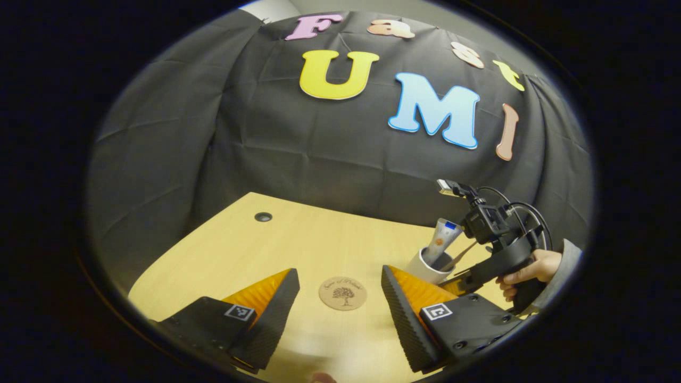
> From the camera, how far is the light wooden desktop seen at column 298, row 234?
Approximately 19.8 in.
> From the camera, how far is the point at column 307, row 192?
Approximately 31.2 in.
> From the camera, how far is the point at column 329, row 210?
Approximately 27.5 in.
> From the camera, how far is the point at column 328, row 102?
Approximately 25.9 in.
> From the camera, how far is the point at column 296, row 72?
Approximately 24.2 in.
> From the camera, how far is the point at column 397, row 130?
Approximately 25.9 in.
